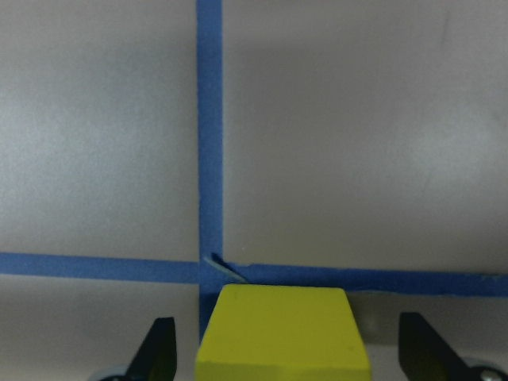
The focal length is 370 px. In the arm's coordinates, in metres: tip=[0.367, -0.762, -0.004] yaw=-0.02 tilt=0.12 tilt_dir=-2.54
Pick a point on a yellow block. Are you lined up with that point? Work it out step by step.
Yellow block: at (283, 332)
Spot straight below the gripper: (284, 318)
Gap right in the image ≈ 0.000 m
Gap up in the image ≈ 0.013 m (measured parallel to the ground, though from here the point appears below the landing spot)
Image right, in the arm's axes = (cos(yaw), sin(yaw)) = (cos(-0.02), sin(-0.02)) = (1.000, -0.020)
Image up, in the arm's axes = (-sin(yaw), cos(yaw)) = (0.020, 1.000)
Move = gap right × image right + gap up × image up = 0.000 × (1.000, -0.020) + 0.013 × (0.020, 1.000) = (0.000, 0.013) m
Goal = tip + move = (0.367, -0.762) + (0.000, 0.013) = (0.367, -0.749) m
Length of the move = √(0.000² + 0.013²) = 0.013 m
Lined up (within 0.02 m)? 0.013 < 0.02, so yes
